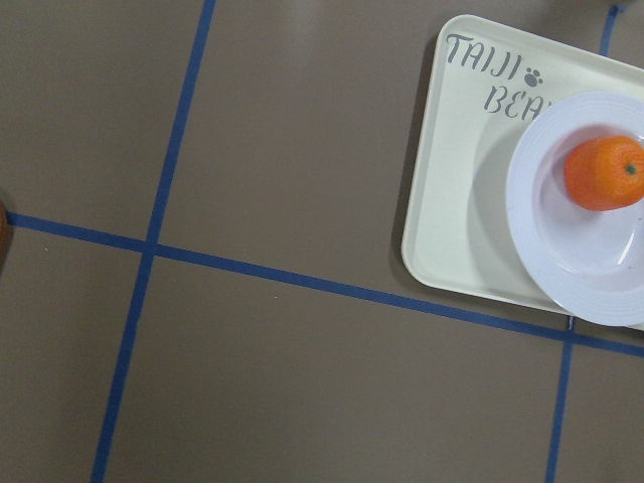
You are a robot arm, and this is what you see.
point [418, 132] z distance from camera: 449 millimeters
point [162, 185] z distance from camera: 406 millimeters
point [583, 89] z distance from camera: 485 millimeters
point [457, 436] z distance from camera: 429 millimeters
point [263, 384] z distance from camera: 405 millimeters
